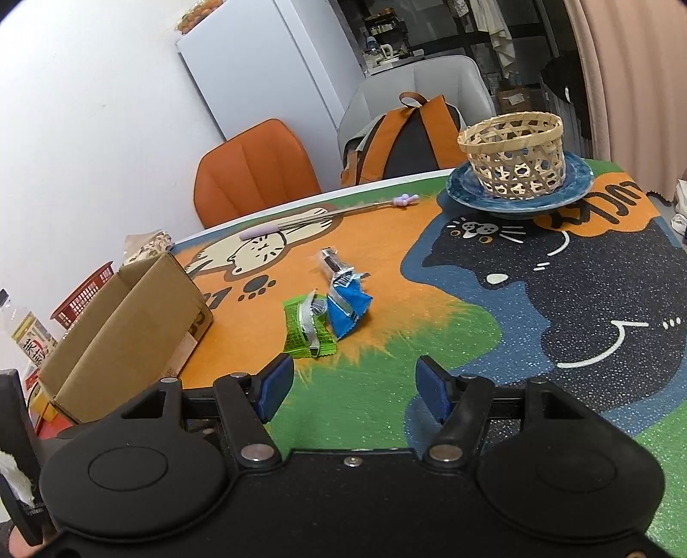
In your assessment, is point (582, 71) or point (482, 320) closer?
point (482, 320)

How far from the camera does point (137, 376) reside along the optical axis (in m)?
0.240

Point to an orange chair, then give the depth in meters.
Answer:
(253, 171), 1.097 meters

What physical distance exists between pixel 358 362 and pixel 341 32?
1.432m

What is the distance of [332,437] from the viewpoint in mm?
184

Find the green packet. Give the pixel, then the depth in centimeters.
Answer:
[306, 328], 24.1 centimeters

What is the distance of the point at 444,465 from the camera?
0.052m

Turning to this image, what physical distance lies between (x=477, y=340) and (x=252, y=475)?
18.1cm

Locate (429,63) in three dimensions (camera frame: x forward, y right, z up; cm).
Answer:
(67.9, 20.0, 57.5)

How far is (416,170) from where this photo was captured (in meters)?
0.642

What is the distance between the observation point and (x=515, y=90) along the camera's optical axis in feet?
6.773

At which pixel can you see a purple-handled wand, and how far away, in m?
[300, 221], 0.462 m

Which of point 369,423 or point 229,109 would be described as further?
point 229,109

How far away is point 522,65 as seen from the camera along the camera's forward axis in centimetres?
211.9

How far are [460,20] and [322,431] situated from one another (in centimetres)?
324.5

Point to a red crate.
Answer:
[83,298]

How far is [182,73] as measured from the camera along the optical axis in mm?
973

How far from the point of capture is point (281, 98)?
39.34 inches

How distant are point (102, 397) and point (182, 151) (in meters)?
1.104

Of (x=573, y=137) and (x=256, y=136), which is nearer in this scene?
(x=256, y=136)

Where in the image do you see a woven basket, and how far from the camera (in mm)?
(513, 155), 232 mm

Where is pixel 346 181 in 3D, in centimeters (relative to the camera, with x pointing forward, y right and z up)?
(80.1, -1.5, 26.1)

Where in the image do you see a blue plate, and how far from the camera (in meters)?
(576, 189), 0.227 meters
